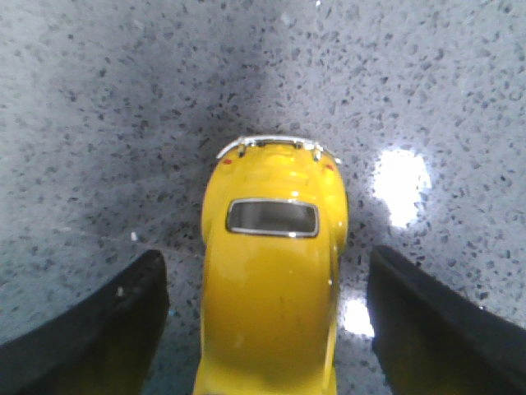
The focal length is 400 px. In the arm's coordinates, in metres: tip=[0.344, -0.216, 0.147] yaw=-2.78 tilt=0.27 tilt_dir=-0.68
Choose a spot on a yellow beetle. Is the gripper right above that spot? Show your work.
Yellow beetle: pixel (274, 217)
Spot straight below the gripper: (262, 296)
Offset right in the picture: about 0.003 m
Offset up in the picture: about 0.022 m
Picture right, in the arm's axes = (cos(yaw), sin(yaw)) = (cos(-2.78), sin(-2.78)) = (-0.935, -0.354)
Picture up, in the arm's axes = (-sin(yaw), cos(yaw)) = (0.354, -0.935)
Move = offset right * picture right + offset up * picture up = 0.003 * (-0.935, -0.354) + 0.022 * (0.354, -0.935) = (0.005, -0.022) m
Target = tip + move = (0.344, -0.216) + (0.005, -0.022) = (0.349, -0.238) m
Length of the move = sqrt(0.005^2 + (-0.022)^2) = 0.023 m
Lined up (within 0.02 m)? 0.023 >= 0.02, so no
